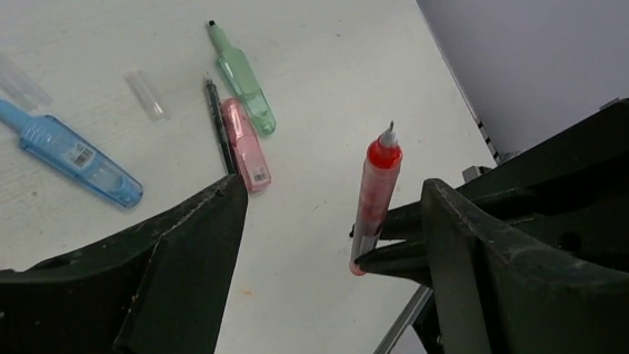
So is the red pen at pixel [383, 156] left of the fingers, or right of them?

Right

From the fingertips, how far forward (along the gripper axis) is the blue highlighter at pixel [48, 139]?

9.7 cm

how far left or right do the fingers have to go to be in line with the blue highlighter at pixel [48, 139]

Left 19.3 cm

